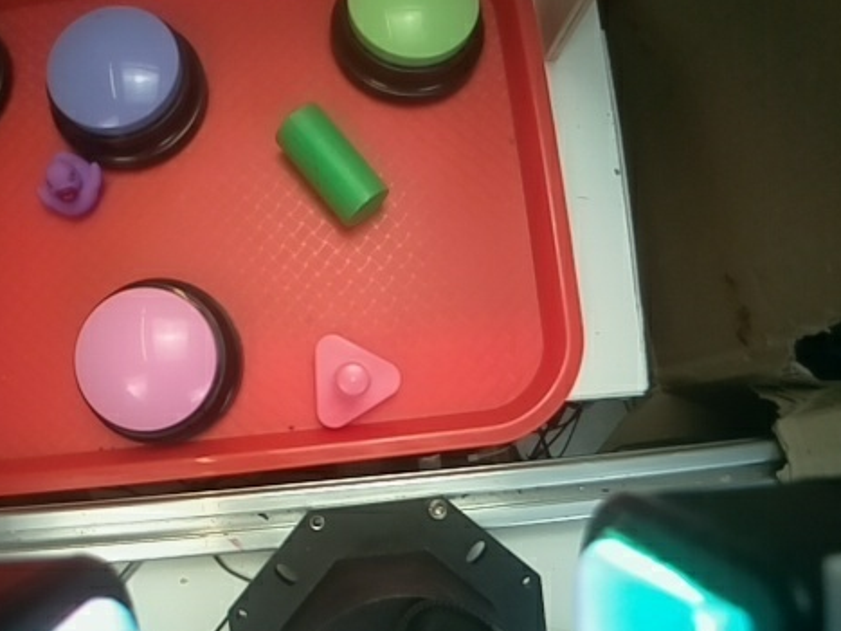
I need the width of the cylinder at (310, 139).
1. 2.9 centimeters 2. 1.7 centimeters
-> 1. 2.9 centimeters
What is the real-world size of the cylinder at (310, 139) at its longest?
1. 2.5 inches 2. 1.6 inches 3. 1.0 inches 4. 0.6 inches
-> 1. 2.5 inches
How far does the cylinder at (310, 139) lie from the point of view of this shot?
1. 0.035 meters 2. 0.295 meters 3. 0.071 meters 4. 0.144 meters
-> 2. 0.295 meters
